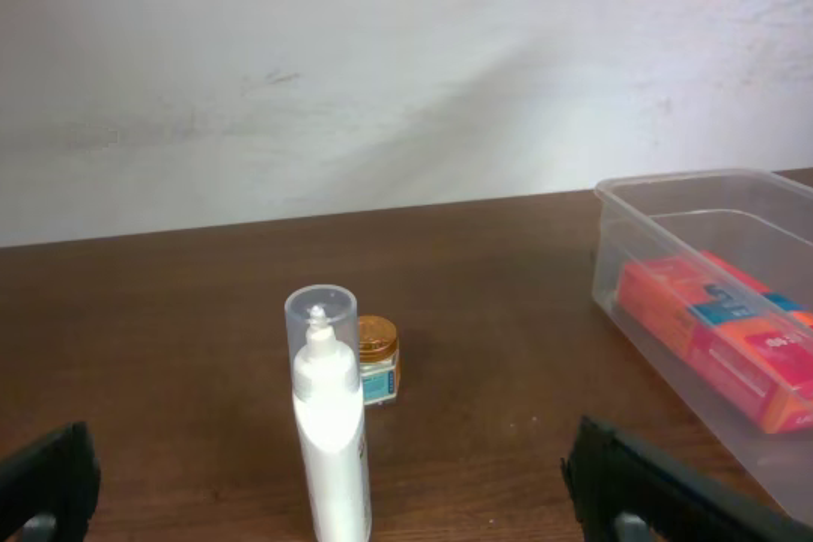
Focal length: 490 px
Check: the container seen at (721,225) lies to the left of the end effector? Reply YES or NO.

NO

How much reach is still needed along the approach axis to get level with the bottle seen at (321,306) in centimetres? Round it.

10 cm

how much to nudge the hand left or right for the orange box seen at (752,360)
[centimetres] Round it.

Right: 22 cm

Tell me how far the end effector's fingertips are from the small jar seen at (377,330). [centimetres] Round it.

22 cm

What's the forward offset of the orange box seen at (752,360) from the fingertips along the tool axis in centimetres? Round it.

14 cm

